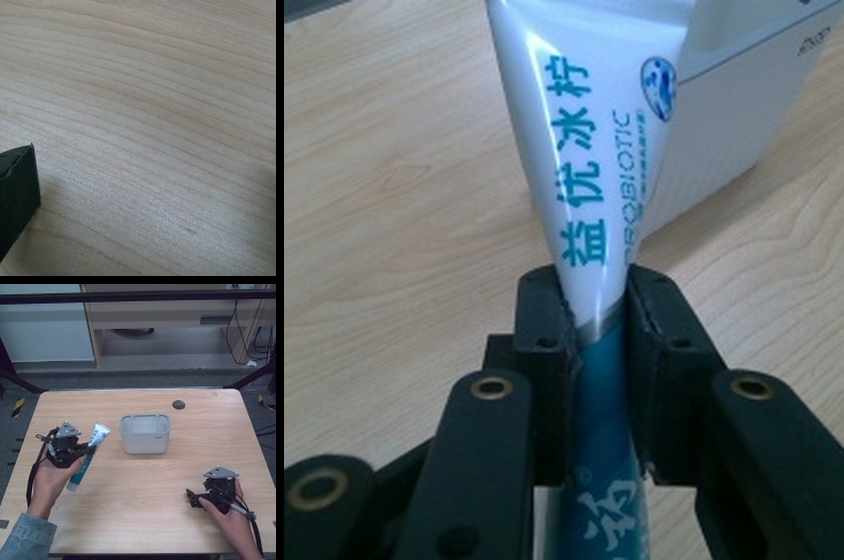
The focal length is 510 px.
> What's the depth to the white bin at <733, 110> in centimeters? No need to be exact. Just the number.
23
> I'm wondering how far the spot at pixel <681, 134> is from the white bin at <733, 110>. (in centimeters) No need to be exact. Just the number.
3
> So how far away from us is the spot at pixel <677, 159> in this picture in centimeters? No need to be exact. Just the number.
23
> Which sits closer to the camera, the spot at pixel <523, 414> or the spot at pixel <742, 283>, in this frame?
spot at pixel <523, 414>
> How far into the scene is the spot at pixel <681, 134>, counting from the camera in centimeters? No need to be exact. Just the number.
21
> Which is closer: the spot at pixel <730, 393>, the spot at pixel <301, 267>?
spot at pixel <730, 393>
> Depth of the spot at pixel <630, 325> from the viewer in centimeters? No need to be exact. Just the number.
9
